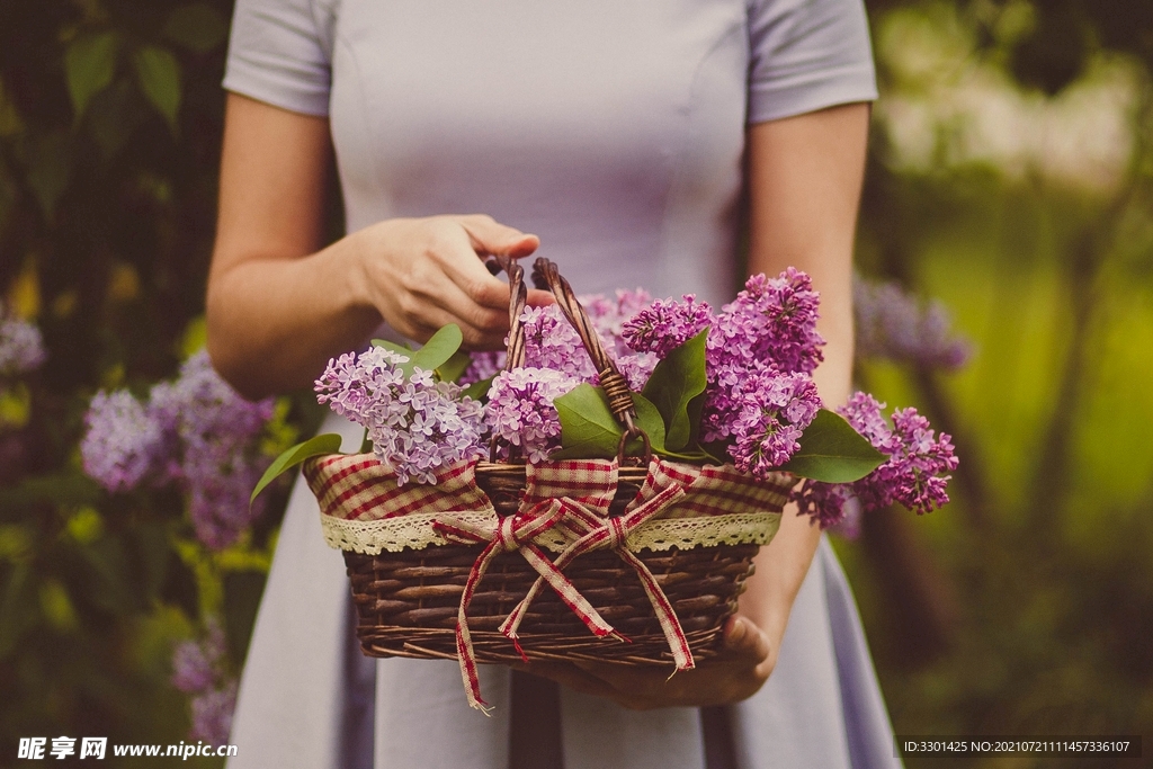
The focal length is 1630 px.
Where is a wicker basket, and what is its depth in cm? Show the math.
Pixel: (604, 578)
Opposite edges: (347, 568), (772, 533)
Span in the image = √((772 - 347)² + (568 - 533)²) = 426 px
Real span ≈ 27.0 cm
Depth = focal length · real span / span in the image = 1630 · 27.0 / 426 = 103.3 cm
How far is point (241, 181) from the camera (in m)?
1.33
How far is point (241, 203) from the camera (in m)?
1.33
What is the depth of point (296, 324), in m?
1.25
